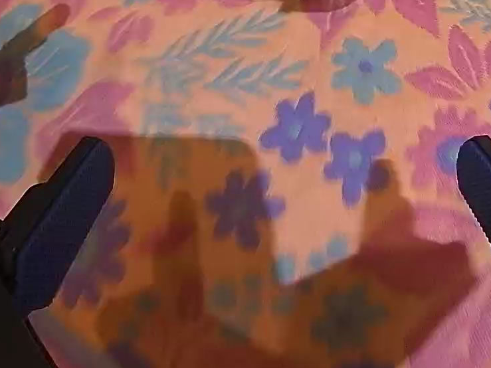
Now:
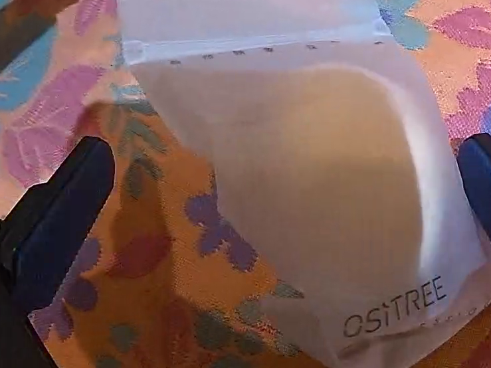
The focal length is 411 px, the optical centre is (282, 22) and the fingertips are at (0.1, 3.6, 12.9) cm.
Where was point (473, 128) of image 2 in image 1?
[428, 157]
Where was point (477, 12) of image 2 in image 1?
[439, 70]
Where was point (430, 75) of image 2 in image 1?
[399, 115]
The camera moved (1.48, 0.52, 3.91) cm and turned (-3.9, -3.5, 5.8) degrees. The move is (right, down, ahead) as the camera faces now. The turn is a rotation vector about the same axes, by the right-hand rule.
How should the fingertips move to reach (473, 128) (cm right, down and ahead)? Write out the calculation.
Match in image 1: (428, 157)
Lens distortion: too large to triangulate
Depth: about 11.1 cm
Right of the camera: about 5.7 cm
Down from the camera: about 3.2 cm
From the fingertips = (right, down, depth) - fingertips = (5.7, 3.2, 11.1) - (0.1, 3.6, 12.9) = (5.6, -0.4, -1.8) cm
Is that point where the fingertips would close? no
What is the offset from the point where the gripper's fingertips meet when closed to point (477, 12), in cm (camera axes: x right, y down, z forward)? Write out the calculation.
Match in image 1: (439, 70)
Lens distortion: too large to triangulate
Depth: about 13.4 cm
Right of the camera: about 6.9 cm
Down from the camera: about -0.3 cm
From the fingertips = (right, down, depth) - fingertips = (6.9, -0.3, 13.4) - (0.1, 3.6, 12.9) = (6.8, -3.9, 0.5) cm
Is that point where the fingertips would close? no
